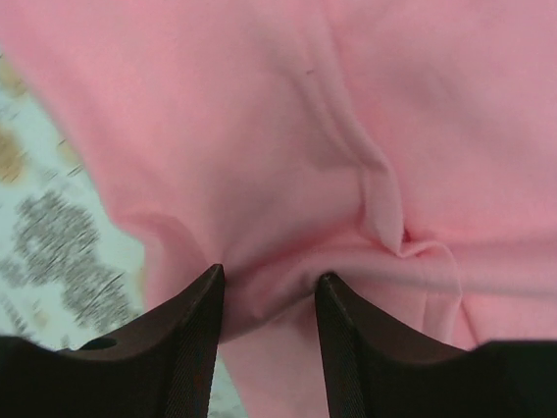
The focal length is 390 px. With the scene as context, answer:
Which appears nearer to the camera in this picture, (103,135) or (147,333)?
(147,333)

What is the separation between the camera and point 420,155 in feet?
0.424

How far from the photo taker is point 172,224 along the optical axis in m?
0.162

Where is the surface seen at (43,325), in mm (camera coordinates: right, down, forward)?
(-130, 64, 206)

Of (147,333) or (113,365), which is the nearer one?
(113,365)

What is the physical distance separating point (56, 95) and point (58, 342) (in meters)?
0.136

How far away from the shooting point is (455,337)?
0.469 feet

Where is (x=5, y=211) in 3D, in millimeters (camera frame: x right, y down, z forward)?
(-134, 1, 185)

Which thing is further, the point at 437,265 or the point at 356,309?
the point at 437,265

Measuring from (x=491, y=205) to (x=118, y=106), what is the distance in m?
0.141

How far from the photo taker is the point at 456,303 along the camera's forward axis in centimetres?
13.8

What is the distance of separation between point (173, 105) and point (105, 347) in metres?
0.100

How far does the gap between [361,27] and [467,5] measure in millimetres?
30

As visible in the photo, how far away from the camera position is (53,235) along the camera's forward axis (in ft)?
0.598

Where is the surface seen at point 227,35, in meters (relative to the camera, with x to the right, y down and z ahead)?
(-0.017, -0.058, 0.132)

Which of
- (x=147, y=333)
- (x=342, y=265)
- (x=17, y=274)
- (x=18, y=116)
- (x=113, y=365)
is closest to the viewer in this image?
(x=113, y=365)

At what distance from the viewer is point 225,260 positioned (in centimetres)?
16.0

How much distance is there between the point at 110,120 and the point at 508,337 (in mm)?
172

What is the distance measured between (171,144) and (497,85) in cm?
11.3

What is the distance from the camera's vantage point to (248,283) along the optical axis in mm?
159

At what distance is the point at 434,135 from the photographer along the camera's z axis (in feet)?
0.415

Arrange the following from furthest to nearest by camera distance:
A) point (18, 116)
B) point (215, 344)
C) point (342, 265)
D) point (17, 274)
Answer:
point (17, 274) > point (18, 116) > point (342, 265) > point (215, 344)

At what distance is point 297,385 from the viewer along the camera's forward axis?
171 mm
